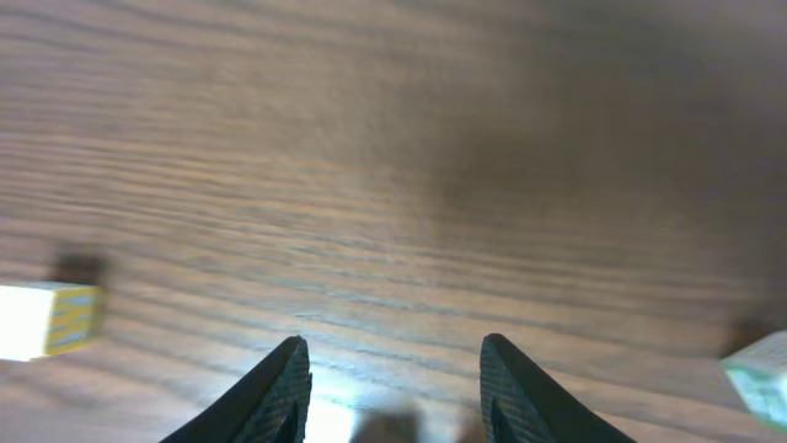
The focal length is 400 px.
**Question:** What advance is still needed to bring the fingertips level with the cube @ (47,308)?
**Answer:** 2.8 inches

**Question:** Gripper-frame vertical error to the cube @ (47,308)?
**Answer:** 1.5 inches down

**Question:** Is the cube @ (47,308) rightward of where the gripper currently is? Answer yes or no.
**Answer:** no

